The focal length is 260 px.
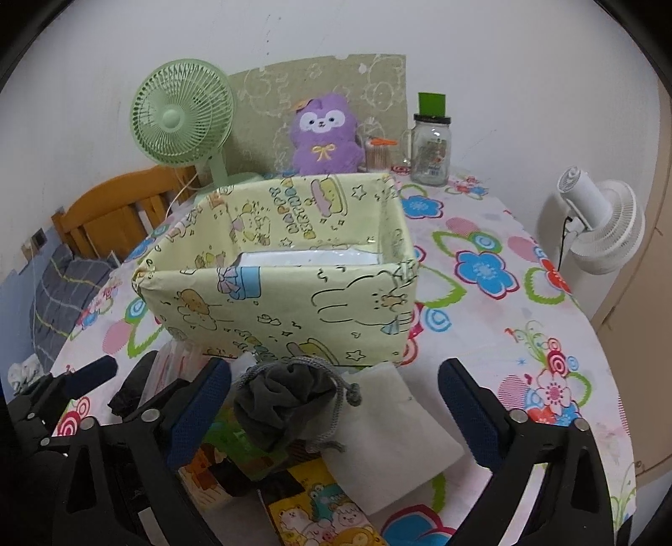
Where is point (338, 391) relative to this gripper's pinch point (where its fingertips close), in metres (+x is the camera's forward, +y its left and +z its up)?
(0.009, -0.001, -0.022)

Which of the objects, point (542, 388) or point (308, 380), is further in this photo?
point (542, 388)

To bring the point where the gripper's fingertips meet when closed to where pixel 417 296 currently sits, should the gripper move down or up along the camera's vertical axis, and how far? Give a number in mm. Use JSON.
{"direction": "up", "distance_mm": 28}

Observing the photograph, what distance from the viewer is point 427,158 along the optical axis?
416 millimetres

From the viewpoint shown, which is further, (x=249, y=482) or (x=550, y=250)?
(x=550, y=250)

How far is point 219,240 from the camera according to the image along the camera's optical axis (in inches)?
10.24

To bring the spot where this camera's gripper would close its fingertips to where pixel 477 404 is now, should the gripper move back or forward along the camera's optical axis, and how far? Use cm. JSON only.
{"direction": "back", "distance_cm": 5.6}

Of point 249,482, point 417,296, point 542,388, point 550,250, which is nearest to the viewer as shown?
point 249,482

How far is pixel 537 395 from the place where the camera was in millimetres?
147

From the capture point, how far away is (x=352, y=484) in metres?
0.108

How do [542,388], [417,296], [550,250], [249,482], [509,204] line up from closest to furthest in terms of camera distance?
[249,482] < [542,388] < [417,296] < [509,204] < [550,250]

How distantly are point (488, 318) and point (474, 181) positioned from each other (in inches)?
15.95

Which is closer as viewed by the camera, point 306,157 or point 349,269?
point 349,269

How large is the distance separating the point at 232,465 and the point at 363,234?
24.1 centimetres

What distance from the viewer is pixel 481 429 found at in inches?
2.65

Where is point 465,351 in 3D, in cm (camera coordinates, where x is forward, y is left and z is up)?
(19.0, -10.8, -5.3)

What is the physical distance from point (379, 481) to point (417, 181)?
491 millimetres

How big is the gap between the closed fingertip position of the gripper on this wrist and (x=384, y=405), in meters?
0.048

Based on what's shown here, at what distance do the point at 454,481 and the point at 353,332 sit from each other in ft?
0.403

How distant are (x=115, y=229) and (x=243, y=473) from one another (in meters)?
1.004

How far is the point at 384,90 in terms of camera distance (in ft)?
1.449

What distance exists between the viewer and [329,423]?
0.132 m

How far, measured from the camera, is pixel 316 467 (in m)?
0.120

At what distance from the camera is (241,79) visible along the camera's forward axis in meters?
0.429

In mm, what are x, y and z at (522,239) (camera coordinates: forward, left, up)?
(303, -278, 71)

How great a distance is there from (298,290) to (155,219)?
2.608ft

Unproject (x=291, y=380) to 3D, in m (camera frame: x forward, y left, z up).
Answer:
(0.125, 0.022, -0.047)
